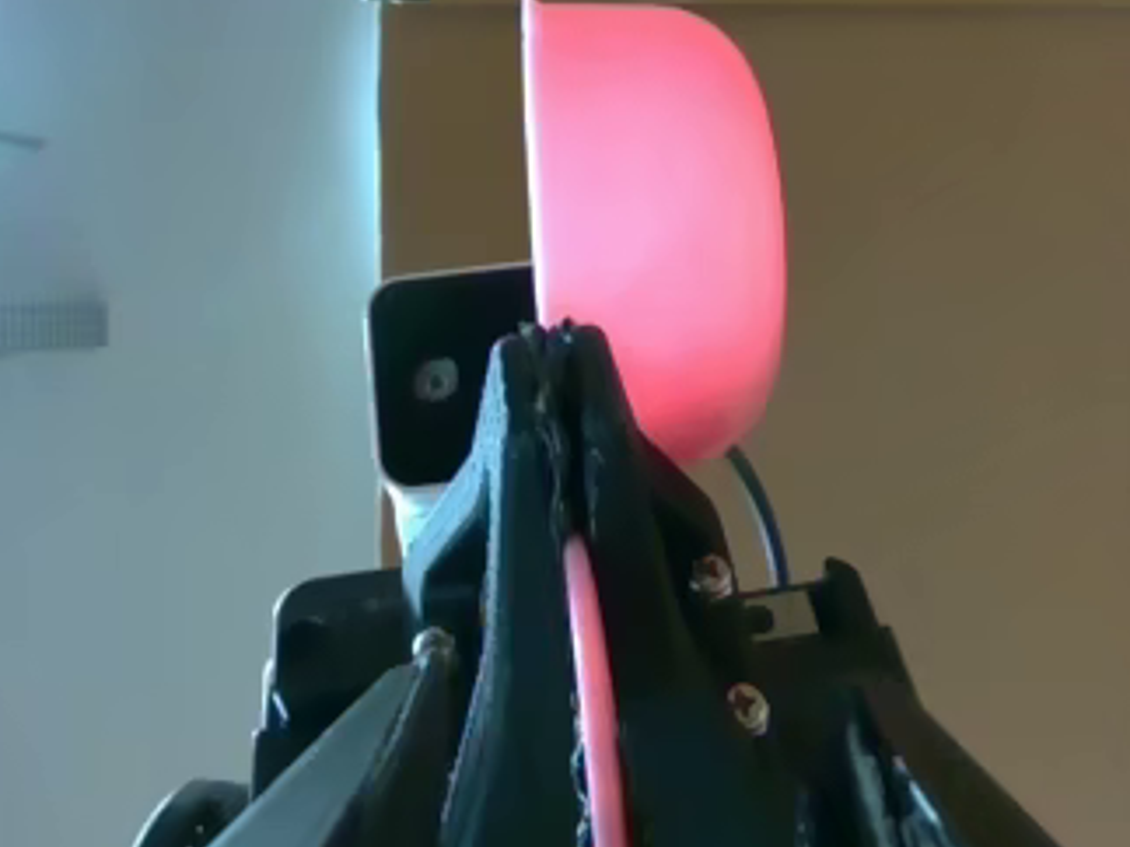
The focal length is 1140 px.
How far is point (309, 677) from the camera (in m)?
0.17
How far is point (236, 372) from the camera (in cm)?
266.9
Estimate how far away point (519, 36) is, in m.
0.91
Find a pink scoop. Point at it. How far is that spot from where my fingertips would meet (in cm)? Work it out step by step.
Where the fingertips would meet: pixel (639, 719), depth ~ 9.5 cm
Pink scoop: pixel (659, 215), depth ~ 14.1 cm
Forward = object depth - fingertip depth = 14.1 - 9.5 = 4.6 cm
Right of the fingertips ~ 0.2 cm
Down from the fingertips ~ -4.6 cm
Distance = sqrt(forward**2 + right**2 + down**2) = sqrt(4.6**2 + 0.2**2 + (-4.6)**2) = 6.5 cm
